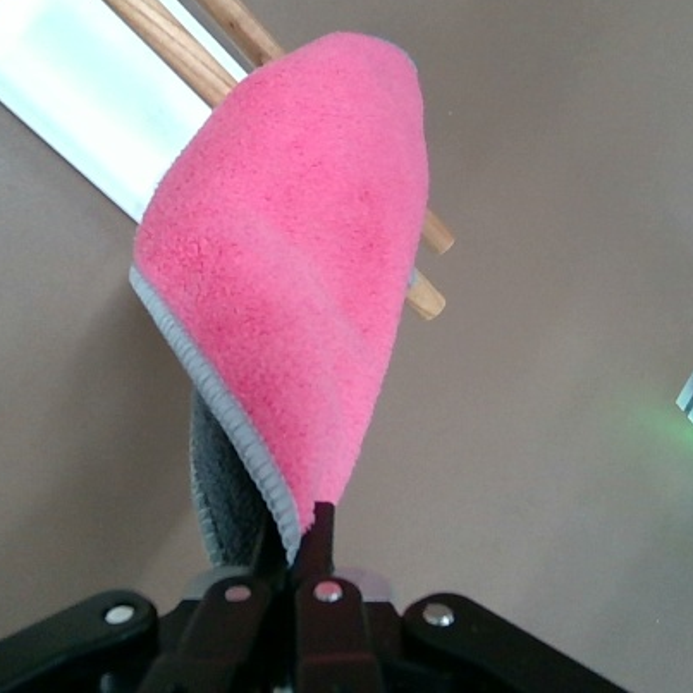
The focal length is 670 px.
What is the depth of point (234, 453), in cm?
15.6
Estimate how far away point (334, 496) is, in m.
0.152
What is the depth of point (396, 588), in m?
0.447
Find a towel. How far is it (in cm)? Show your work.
Position in the image: (284, 220)
Endpoints: (134, 259), (395, 326)
Span in pixels = sqrt((395 - 134)^2 + (326 - 259)^2) = 269 px
Actual span: about 7.0 cm
Depth = focal length * actual span / span in pixels = 670 * 7.0 / 269 = 17.4 cm
